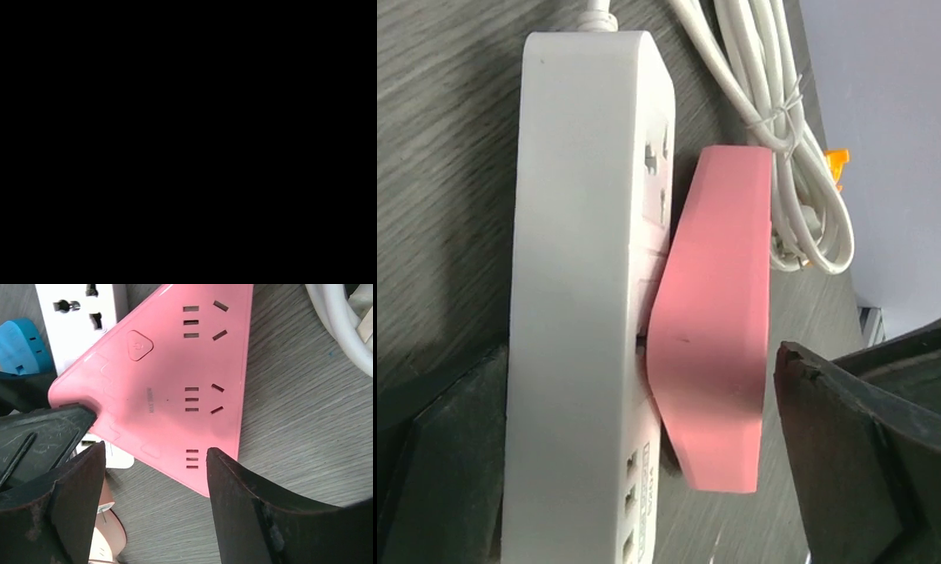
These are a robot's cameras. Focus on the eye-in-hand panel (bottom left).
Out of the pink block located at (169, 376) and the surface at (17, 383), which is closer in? pink block located at (169, 376)
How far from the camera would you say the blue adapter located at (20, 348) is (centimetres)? 23.7
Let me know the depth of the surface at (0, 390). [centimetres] 20.5
